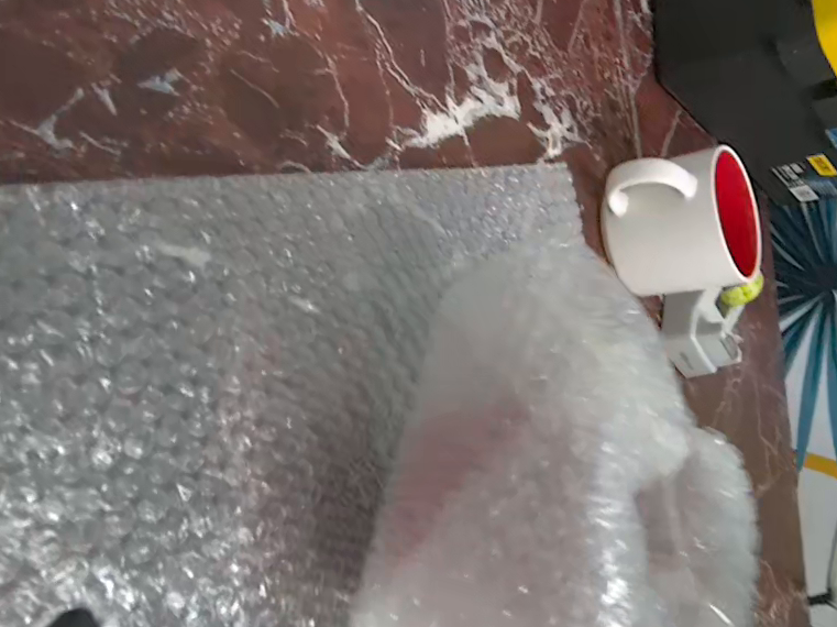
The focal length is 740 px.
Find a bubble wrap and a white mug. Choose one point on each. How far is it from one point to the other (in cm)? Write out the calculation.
Bubble wrap: pixel (14, 406), depth ~ 20.3 cm
White mug: pixel (682, 209), depth ~ 45.9 cm
Gap across the image ~ 26.3 cm
Depth gap = 45.9 - 20.3 = 25.6 cm
Total distance = sqrt(gap across the image**2 + depth gap**2) = sqrt(26.3**2 + 25.6**2) = 36.7 cm
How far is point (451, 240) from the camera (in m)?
0.370
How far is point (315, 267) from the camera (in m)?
0.297
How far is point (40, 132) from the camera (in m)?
0.222
